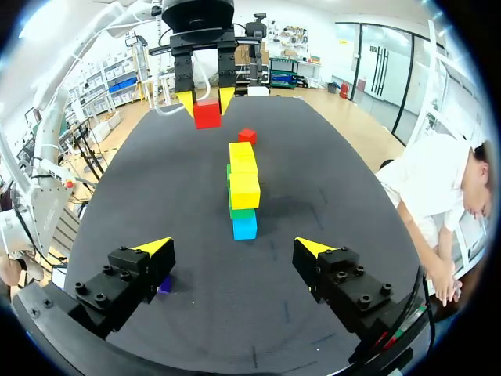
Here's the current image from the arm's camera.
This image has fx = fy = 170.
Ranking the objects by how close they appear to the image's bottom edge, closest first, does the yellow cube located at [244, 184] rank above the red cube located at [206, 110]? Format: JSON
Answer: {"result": "yes"}
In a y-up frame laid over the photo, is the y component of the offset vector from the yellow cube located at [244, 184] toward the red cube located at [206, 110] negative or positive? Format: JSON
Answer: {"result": "positive"}
